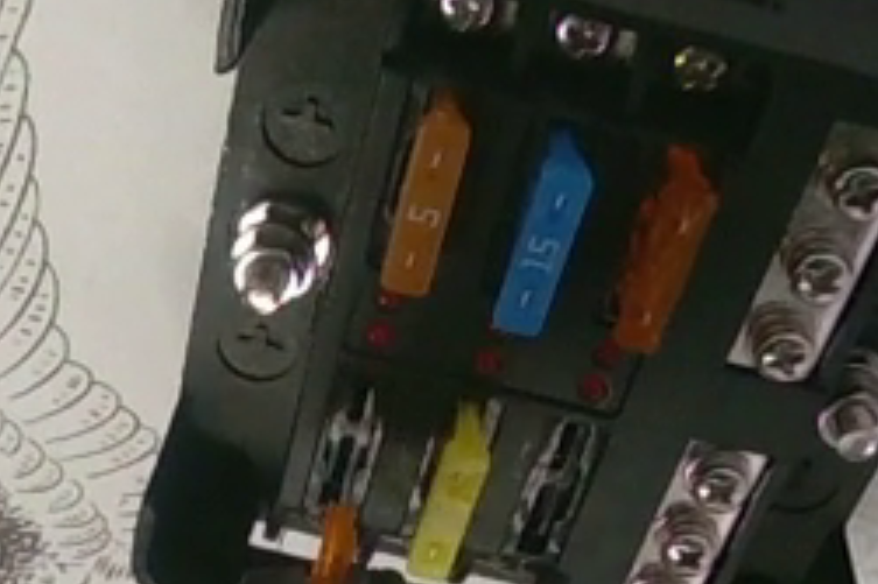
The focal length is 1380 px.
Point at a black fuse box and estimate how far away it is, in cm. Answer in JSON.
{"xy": [610, 229], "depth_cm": 14.5}
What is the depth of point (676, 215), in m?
0.14
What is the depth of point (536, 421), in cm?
15.8
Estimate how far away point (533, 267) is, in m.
0.14
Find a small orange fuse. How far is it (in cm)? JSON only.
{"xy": [680, 211], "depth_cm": 13.5}
